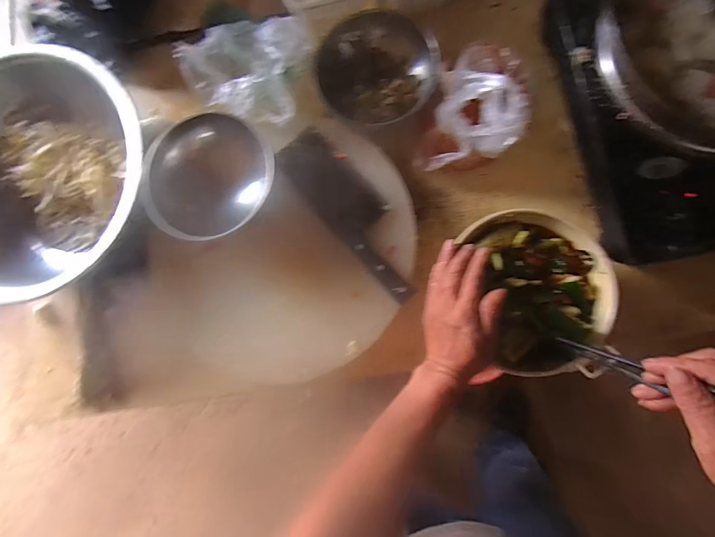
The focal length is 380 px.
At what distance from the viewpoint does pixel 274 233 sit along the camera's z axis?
0.563 metres

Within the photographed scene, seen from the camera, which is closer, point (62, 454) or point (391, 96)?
point (391, 96)

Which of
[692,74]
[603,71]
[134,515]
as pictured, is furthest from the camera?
[134,515]

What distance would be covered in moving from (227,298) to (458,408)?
2.890ft

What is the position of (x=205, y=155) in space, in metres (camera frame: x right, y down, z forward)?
(-0.201, -0.149, 0.504)

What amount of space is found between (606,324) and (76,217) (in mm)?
797

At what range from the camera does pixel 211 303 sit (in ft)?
1.852

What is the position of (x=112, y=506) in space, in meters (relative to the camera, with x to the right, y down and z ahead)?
(-0.897, 0.873, 1.402)

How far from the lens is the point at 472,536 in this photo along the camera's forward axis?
1.655ft

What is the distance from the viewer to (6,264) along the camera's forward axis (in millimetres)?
591

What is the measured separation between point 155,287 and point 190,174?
0.184 metres

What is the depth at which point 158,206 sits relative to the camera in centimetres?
50.6

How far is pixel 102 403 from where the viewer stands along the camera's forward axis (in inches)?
23.79

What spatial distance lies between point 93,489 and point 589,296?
1.772 metres

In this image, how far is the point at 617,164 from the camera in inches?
18.25

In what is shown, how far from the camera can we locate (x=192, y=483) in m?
1.401

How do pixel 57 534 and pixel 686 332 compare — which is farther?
pixel 57 534

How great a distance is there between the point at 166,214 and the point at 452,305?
0.384 meters

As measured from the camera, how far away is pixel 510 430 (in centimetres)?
110.4

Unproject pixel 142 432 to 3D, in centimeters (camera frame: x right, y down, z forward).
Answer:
(-80.8, 61.4, 143.5)

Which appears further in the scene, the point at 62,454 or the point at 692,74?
the point at 62,454

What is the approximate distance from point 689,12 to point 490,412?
3.285 ft

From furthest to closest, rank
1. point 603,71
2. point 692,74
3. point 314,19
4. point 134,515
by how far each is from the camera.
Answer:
point 134,515 > point 314,19 > point 603,71 > point 692,74
